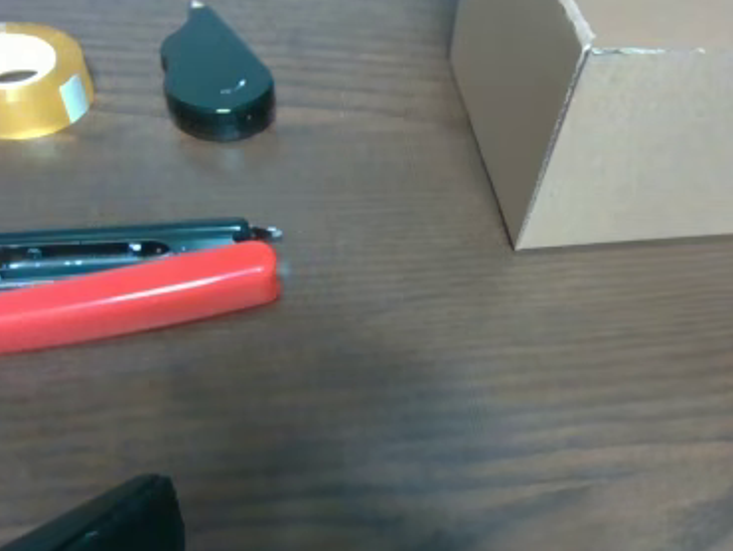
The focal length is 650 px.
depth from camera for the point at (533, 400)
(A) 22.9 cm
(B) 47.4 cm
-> A
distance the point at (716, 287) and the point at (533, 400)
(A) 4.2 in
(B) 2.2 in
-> A
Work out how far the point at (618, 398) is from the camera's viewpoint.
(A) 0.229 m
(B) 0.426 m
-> A
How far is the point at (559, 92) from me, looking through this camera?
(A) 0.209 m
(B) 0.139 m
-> A
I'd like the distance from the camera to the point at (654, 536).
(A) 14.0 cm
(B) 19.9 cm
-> B
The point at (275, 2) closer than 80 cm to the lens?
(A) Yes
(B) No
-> A
